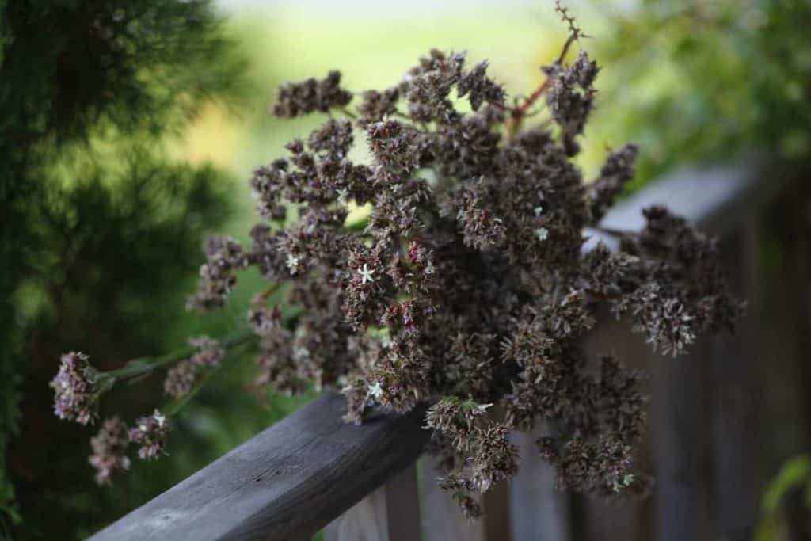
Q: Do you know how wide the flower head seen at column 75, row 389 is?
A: roughly 1.7 cm
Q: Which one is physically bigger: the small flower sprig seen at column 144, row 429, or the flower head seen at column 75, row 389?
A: The small flower sprig is the larger one.
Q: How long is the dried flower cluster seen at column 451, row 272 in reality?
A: Roughly 25.8 cm.
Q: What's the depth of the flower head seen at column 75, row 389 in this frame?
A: Maybe 46.9 cm.
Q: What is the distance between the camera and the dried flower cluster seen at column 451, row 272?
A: Depth: 49.5 cm.
